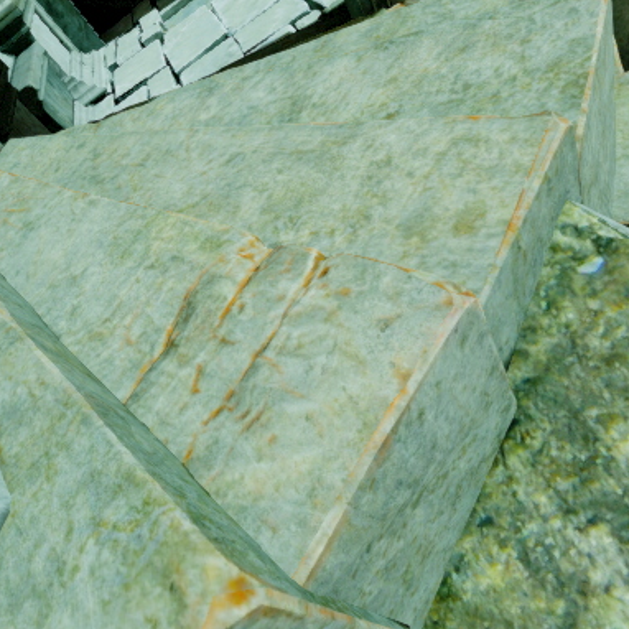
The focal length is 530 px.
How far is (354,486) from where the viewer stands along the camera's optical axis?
0.94m

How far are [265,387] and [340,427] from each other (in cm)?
21

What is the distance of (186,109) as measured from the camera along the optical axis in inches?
115

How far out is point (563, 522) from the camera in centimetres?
133

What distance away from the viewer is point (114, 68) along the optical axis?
6.85 m

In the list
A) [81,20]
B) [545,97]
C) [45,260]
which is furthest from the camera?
[81,20]

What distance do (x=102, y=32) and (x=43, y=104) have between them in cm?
313

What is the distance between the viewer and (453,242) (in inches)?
55.6

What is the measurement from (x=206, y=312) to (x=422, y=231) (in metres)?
0.63

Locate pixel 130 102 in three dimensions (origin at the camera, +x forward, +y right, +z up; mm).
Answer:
(5774, -2015, 2294)

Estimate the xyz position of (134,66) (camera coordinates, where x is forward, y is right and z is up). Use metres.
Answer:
(6.25, -2.13, 2.90)

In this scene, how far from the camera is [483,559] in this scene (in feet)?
4.57

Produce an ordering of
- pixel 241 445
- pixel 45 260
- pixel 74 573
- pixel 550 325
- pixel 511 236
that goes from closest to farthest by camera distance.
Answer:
pixel 74 573 < pixel 241 445 < pixel 511 236 < pixel 550 325 < pixel 45 260

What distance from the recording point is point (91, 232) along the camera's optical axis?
1960mm

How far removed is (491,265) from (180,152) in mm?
1602

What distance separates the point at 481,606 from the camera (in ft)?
4.46

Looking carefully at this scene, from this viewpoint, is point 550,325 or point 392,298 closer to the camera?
point 392,298

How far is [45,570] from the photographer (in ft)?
2.73

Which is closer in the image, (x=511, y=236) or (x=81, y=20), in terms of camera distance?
(x=511, y=236)

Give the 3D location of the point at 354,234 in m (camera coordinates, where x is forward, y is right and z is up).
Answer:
(1.60, 0.12, 0.24)

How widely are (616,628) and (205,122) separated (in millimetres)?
2601

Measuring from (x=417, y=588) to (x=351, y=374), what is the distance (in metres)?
0.64
